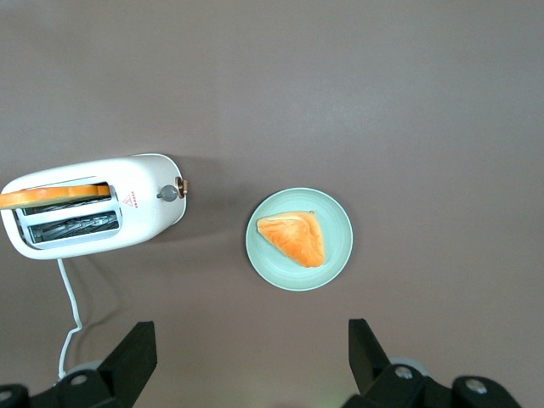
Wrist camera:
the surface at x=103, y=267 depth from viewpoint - 64.3 cm.
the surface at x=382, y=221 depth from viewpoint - 63.5 cm.
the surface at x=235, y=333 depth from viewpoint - 66.8 cm.
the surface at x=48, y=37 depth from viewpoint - 57.4 cm.
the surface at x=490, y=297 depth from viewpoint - 66.5 cm.
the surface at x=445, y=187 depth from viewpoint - 62.7 cm.
